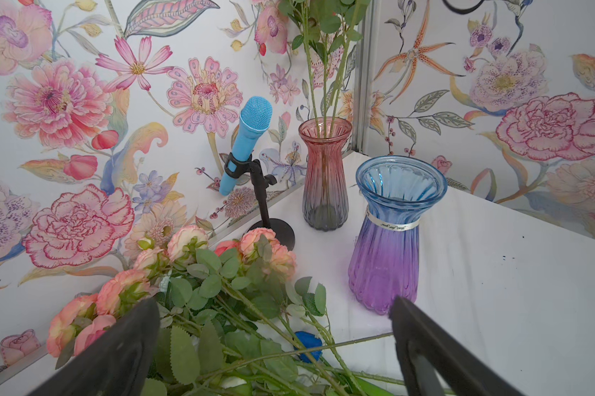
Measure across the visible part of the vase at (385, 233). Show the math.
Actual span ~ 22.6 cm
Opposite edges: (365, 306), (408, 157)
Span in the image = sqrt((408 - 365)**2 + (306 - 157)**2) = 155 px
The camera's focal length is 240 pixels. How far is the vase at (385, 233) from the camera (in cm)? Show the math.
Depth = focal length * actual span / span in the image = 240 * 22.6 / 155 = 35.0 cm
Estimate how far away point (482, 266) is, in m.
0.424
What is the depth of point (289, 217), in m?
0.581
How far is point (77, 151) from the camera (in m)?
0.367
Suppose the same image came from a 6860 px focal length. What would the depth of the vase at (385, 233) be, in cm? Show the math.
Depth = focal length * actual span / span in the image = 6860 * 22.6 / 155 = 1000.2 cm
